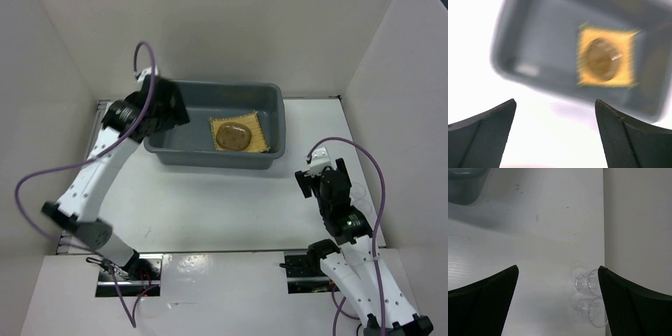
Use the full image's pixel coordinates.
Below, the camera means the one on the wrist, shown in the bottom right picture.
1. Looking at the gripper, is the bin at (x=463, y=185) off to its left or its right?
Left.
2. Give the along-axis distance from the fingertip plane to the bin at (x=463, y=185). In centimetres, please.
Roughly 13.2 centimetres.
